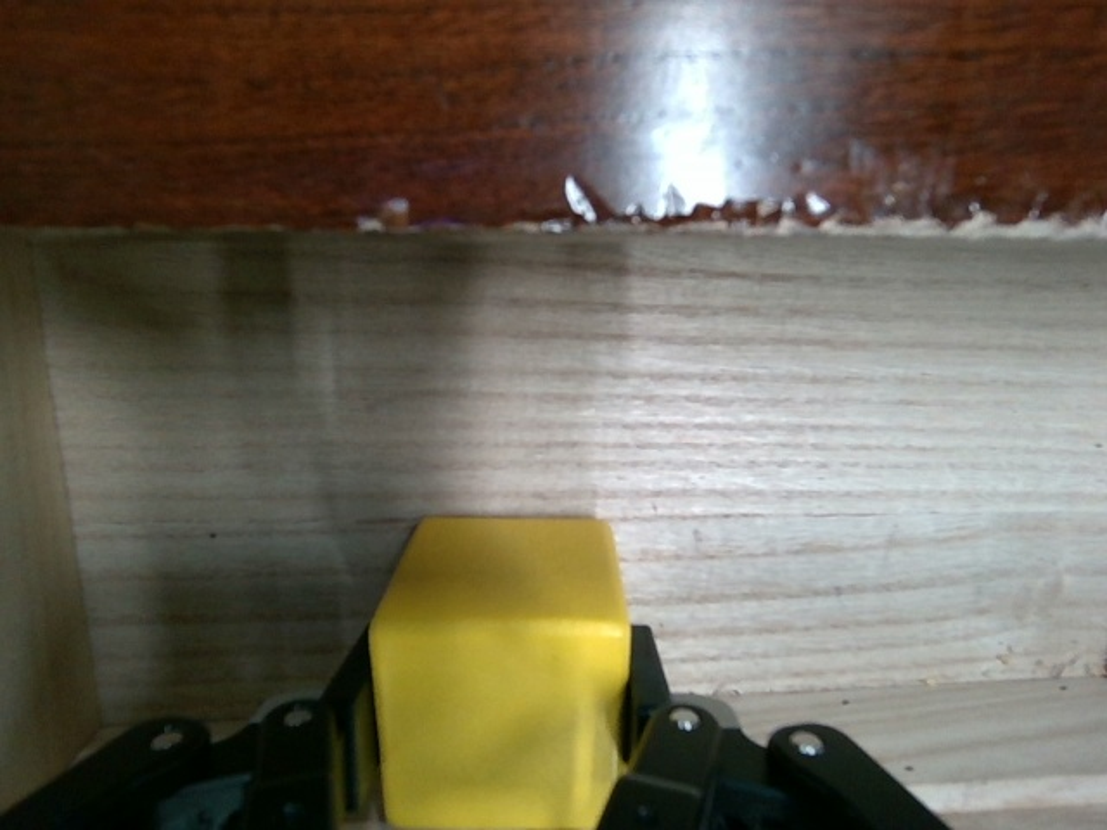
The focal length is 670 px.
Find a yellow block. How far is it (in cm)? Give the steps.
Location: (502, 626)
Edges: (374, 674), (627, 674)
Apparent size = 627 - 374 = 253 px
Real size ≈ 4.9 cm
Depth = focal length * real size / apparent size = 670 * 4.9 / 253 = 13.0 cm
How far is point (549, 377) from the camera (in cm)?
16.6
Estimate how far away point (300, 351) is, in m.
0.158
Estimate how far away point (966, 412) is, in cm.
18.0
